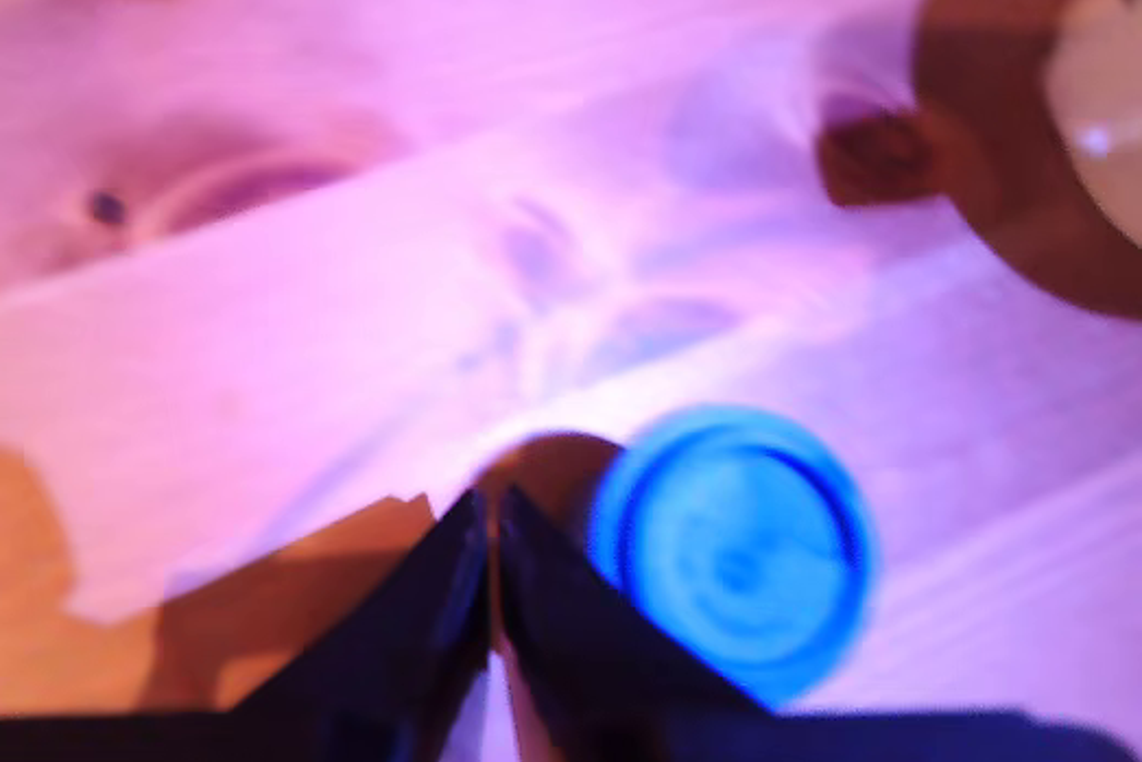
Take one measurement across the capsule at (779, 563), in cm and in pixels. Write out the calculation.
Physical span ≈ 3.7 cm
Endpoints: (627, 449), (861, 625)
Span in the image = √((861 − 627)² + (625 − 449)²) = 293 px
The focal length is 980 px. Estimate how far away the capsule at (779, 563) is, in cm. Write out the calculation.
Depth = focal length × physical span / span in the image = 980 × 3.7 / 293 = 12.4 cm
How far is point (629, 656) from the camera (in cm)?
8.7
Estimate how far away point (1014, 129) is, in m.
0.192
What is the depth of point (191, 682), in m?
0.151
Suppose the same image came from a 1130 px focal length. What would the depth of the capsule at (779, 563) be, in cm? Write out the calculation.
Depth = focal length × physical span / span in the image = 1130 × 3.7 / 293 = 14.3 cm
